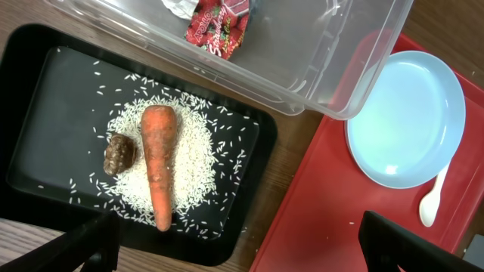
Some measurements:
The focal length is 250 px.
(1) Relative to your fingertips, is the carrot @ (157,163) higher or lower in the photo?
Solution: higher
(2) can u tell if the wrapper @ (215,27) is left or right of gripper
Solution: left
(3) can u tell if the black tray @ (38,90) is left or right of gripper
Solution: left
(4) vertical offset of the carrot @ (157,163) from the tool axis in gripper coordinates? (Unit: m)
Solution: down by 0.067 m
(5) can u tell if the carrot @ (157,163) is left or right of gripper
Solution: left
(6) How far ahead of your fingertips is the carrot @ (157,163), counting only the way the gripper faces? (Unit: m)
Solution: 0.149 m
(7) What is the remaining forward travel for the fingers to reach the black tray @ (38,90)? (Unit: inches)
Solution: 7.1 in
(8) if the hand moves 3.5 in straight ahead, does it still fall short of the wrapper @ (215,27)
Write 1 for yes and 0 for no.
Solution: 1
